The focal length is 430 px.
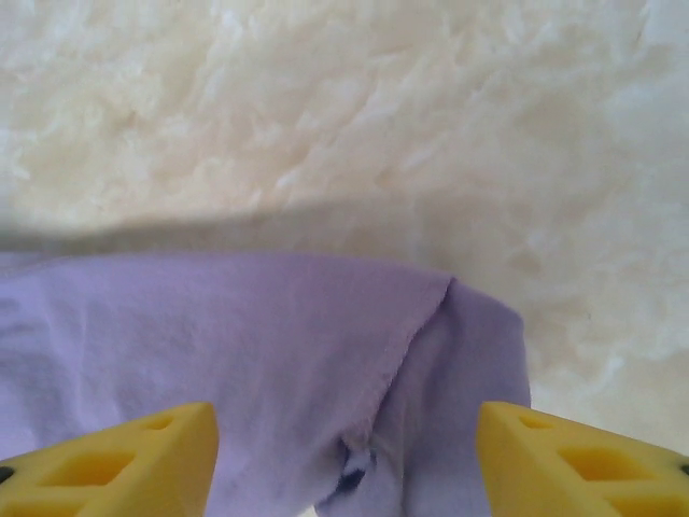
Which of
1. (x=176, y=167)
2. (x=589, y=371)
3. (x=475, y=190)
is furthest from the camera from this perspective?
(x=176, y=167)

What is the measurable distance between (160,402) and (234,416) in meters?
0.036

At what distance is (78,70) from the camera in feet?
0.912

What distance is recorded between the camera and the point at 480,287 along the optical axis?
0.196 metres

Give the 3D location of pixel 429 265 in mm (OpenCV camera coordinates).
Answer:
(40, 1, 203)

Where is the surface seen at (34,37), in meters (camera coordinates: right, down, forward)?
(-0.216, -0.157, 0.292)

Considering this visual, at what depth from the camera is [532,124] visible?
20.1 cm

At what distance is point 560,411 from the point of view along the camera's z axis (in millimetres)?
180

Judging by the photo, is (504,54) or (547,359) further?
(504,54)

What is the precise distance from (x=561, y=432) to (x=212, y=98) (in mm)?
244

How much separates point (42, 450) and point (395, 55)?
0.223m

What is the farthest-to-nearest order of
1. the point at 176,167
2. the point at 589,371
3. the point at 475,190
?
the point at 176,167 > the point at 475,190 > the point at 589,371

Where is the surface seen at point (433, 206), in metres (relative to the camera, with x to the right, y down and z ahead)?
(0.043, -0.028, 0.207)

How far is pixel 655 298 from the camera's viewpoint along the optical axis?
0.177 metres

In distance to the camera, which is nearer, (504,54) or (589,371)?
(589,371)

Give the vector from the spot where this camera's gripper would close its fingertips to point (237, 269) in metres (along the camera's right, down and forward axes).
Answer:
(-0.050, -0.032, 0.101)

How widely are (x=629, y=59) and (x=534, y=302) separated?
4.78 inches

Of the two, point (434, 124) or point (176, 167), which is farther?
point (176, 167)

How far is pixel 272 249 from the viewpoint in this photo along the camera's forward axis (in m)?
0.224

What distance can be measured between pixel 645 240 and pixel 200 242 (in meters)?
0.217

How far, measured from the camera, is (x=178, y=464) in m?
0.074

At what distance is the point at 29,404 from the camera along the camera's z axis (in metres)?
0.198

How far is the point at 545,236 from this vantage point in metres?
0.192

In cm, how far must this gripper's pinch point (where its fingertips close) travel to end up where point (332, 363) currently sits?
7.4

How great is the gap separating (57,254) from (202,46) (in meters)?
0.156

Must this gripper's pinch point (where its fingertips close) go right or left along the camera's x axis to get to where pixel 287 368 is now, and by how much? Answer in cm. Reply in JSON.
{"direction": "left", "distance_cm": 2.4}

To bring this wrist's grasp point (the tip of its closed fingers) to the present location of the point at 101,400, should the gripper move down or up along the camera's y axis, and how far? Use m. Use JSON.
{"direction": "down", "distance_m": 0.027}
